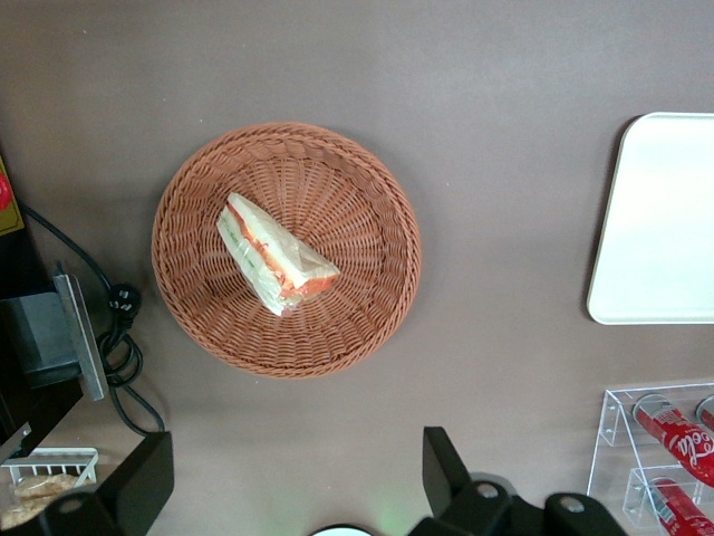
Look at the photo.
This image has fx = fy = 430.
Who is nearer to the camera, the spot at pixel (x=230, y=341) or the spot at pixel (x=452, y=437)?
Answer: The spot at pixel (x=230, y=341).
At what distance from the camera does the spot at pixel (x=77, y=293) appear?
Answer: 42.2 centimeters.
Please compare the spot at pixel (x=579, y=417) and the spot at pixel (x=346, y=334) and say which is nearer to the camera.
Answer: The spot at pixel (x=346, y=334).
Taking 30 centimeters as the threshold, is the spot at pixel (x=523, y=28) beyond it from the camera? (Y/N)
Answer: Y.
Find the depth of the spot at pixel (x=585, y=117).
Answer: 49.5 centimeters.
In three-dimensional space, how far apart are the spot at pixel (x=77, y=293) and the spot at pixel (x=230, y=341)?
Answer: 16.4 centimeters.
